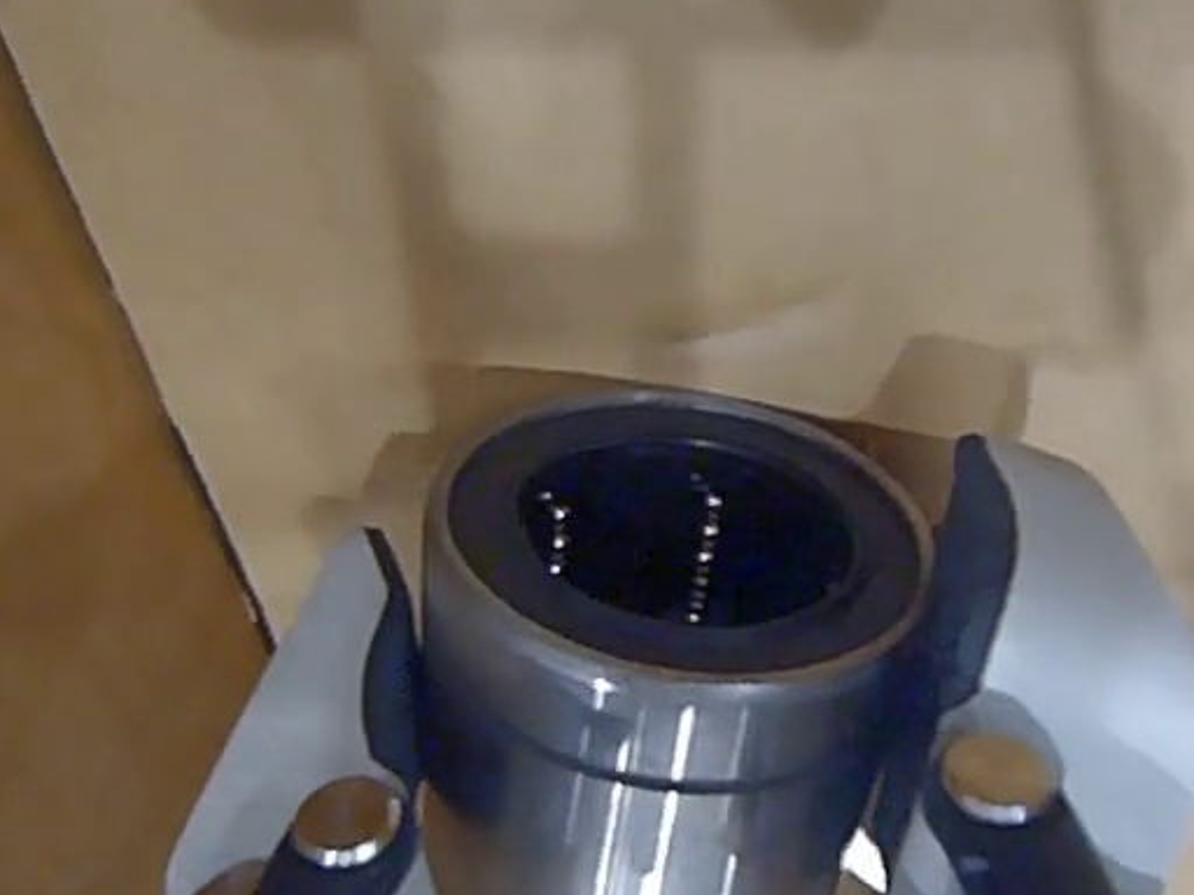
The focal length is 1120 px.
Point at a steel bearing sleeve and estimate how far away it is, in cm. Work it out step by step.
Position in the image: (665, 774)
Edges: (428, 707), (865, 804)
Size in the image = sqrt((865 - 428)^2 + (804 - 707)^2) = 448 px
Actual size ≈ 4.2 cm
Distance from the camera = focal length * actual size / size in the image = 1120 * 4.2 / 448 = 10.5 cm
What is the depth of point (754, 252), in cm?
11.9
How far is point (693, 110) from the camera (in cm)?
11.1
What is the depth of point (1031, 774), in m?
0.083
